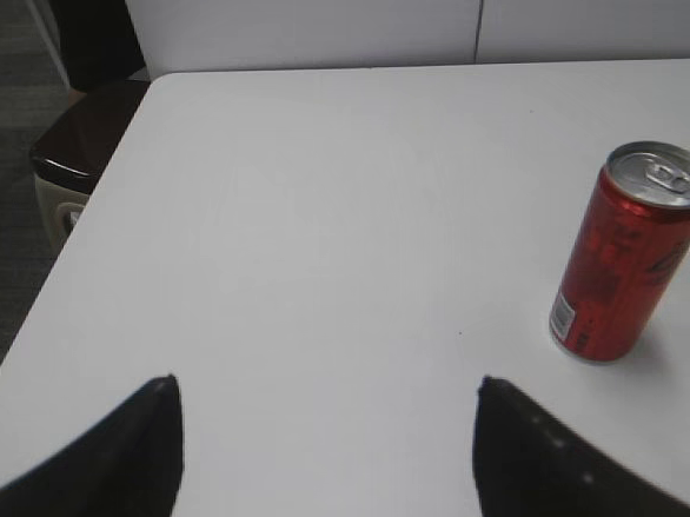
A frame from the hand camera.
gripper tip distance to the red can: 0.257 meters
